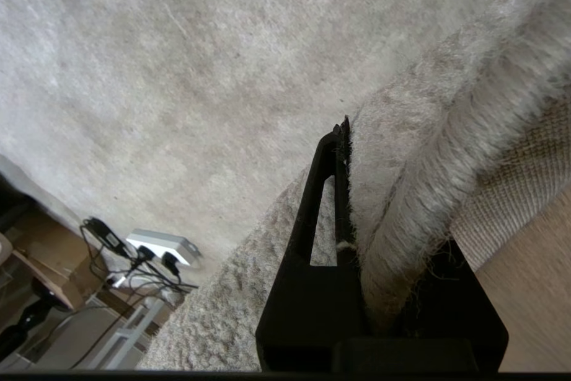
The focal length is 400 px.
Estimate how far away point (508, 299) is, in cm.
44.3
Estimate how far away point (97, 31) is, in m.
0.438
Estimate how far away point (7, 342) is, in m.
1.290
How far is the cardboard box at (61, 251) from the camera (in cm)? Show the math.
Real size ~ 16.3 cm
Edges: (37, 277), (77, 235)
Size in pixels = sqrt((77 - 37)**2 + (277 - 235)**2) = 58 px
Distance from the camera = focal length * real size / size in pixels = 400 * 16.3 / 58 = 112.4 cm
